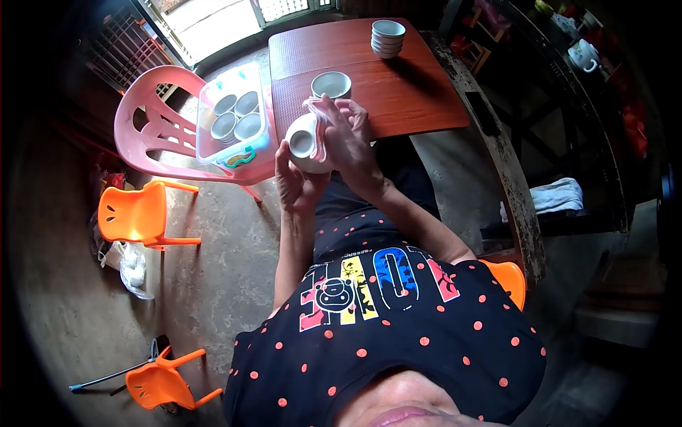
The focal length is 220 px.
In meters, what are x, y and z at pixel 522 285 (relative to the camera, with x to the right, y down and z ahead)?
(0.609, 0.247, 0.514)

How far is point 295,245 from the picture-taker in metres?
0.363

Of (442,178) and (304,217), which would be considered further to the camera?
(442,178)

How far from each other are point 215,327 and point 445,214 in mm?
1468

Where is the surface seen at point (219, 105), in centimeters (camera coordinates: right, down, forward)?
(-43.2, -38.0, 62.3)

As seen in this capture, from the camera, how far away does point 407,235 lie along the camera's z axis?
34.3cm

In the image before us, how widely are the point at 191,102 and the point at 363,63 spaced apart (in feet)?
4.624

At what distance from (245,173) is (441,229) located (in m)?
0.594

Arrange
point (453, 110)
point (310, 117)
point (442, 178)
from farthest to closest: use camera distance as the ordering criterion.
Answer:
point (442, 178) → point (453, 110) → point (310, 117)

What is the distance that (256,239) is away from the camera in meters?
1.086

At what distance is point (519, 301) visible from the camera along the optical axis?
50.2cm

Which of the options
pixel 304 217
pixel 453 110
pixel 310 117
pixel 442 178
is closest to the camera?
pixel 310 117

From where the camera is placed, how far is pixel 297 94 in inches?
23.03

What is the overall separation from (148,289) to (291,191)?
1.537m

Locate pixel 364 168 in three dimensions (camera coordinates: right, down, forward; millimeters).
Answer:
(31, -59, 290)

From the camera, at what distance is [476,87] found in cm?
60.0

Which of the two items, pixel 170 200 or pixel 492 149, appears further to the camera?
pixel 170 200

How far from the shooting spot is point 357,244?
16.25 inches

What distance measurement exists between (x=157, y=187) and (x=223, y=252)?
20.39 inches

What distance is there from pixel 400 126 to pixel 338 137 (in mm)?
355

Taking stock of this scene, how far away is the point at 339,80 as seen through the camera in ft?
1.584

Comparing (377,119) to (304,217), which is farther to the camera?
(377,119)

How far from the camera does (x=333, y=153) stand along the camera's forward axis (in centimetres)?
28.4
